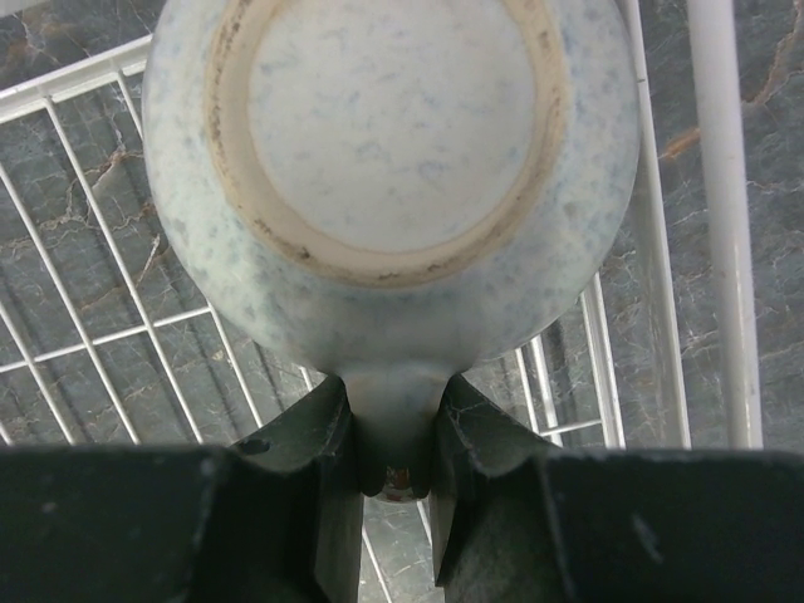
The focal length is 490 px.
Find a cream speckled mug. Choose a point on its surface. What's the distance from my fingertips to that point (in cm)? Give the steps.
Where the fingertips would meet: at (395, 358), depth ≈ 14.9 cm
Cream speckled mug: at (392, 181), depth ≈ 7.9 cm
Forward = object depth - fingertip depth = 7.9 - 14.9 = -7.0 cm
Right of the fingertips ≈ 0.0 cm
Down from the fingertips ≈ -3.6 cm
Distance = sqrt(forward^2 + right^2 + down^2) = sqrt((-7.0)^2 + 0.0^2 + (-3.6)^2) = 7.9 cm
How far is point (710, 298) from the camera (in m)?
0.218
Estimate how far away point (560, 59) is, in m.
0.080
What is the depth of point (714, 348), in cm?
22.6
